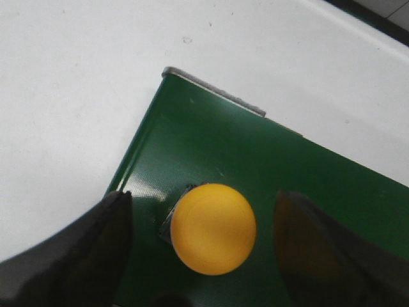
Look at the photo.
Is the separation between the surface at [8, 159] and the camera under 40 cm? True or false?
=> true
